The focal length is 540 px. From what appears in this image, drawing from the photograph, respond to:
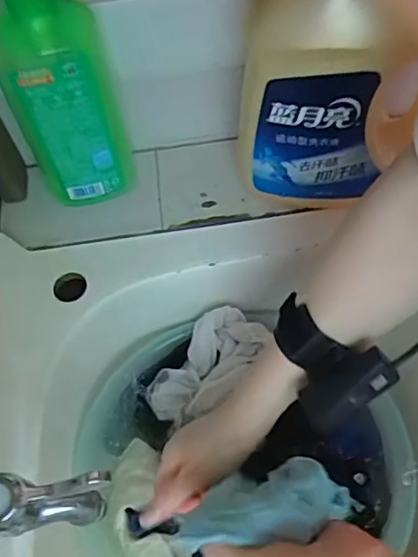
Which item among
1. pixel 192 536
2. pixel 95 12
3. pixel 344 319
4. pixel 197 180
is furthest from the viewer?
pixel 197 180

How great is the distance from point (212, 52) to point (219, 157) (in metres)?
0.114

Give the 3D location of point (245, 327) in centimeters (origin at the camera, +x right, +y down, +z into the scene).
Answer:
(3.9, 5.3, 57.3)

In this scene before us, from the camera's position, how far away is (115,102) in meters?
0.570

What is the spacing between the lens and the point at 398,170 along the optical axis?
0.354m

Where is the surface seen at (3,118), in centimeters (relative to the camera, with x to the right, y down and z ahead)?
(-20.9, -16.0, 56.5)

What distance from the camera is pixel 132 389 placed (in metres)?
0.577

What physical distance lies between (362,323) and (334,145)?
0.585 ft

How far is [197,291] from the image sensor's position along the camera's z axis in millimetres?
569

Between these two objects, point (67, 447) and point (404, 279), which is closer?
point (404, 279)

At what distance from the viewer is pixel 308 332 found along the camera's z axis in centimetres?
40.6

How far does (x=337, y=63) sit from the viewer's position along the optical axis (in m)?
0.427

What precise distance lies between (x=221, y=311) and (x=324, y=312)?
0.195 m

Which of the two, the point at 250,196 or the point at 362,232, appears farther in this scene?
the point at 250,196

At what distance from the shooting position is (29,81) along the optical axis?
456 mm

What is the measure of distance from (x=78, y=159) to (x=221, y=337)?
9.09 inches

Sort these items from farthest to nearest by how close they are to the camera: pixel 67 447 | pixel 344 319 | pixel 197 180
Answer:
1. pixel 197 180
2. pixel 67 447
3. pixel 344 319

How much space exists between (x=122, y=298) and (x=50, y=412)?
0.138 meters

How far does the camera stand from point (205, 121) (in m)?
0.613

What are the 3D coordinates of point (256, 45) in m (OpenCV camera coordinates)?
(0.036, -0.178, 0.435)

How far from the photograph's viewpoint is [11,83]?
1.504 feet

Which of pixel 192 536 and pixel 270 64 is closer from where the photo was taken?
pixel 192 536

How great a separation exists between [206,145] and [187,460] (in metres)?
0.354
